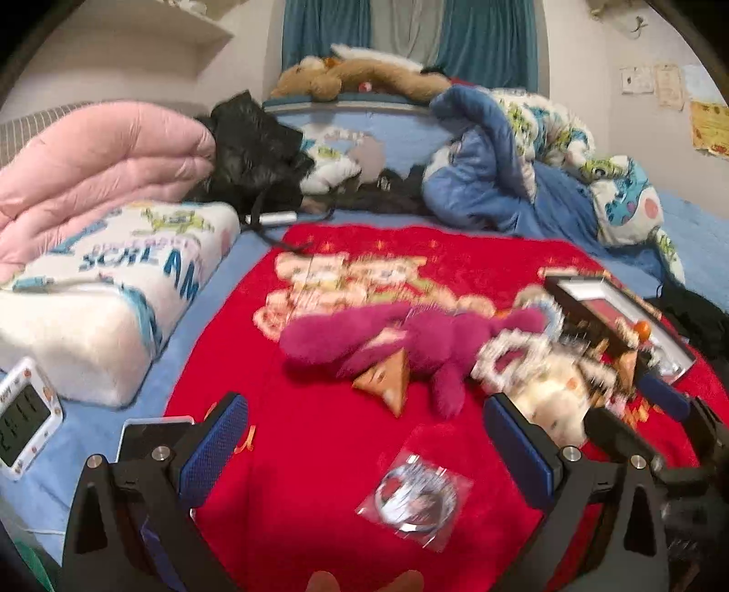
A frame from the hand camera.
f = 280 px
<question>Out of the phone at (151, 433) and the spot at pixel (385, 75), which one is the farther away?
A. the spot at pixel (385, 75) B. the phone at (151, 433)</question>
<answer>A. the spot at pixel (385, 75)</answer>
<question>Say the depth of the white plush animal at (551, 396).
A. 41.2 centimetres B. 18.8 centimetres</question>
<answer>B. 18.8 centimetres</answer>
<question>Quick one: the red blanket at (319, 478) or the magenta plush bear at (410, 346), which is farther out from the camera?
A. the magenta plush bear B. the red blanket</question>
<answer>A. the magenta plush bear</answer>
<question>The spot at pixel (374, 424) is how far from the camera?
A. 7.2 centimetres B. 10.4 centimetres C. 15.1 centimetres D. 22.0 centimetres</question>
<answer>D. 22.0 centimetres</answer>
<question>At what distance from the camera does the spot at pixel (280, 538) appear?
A. 8.4 centimetres B. 12.7 centimetres</question>
<answer>B. 12.7 centimetres</answer>
<question>the spot at pixel (295, 470) or the spot at pixel (346, 101) nearer to camera
A. the spot at pixel (295, 470) B. the spot at pixel (346, 101)</question>
<answer>A. the spot at pixel (295, 470)</answer>
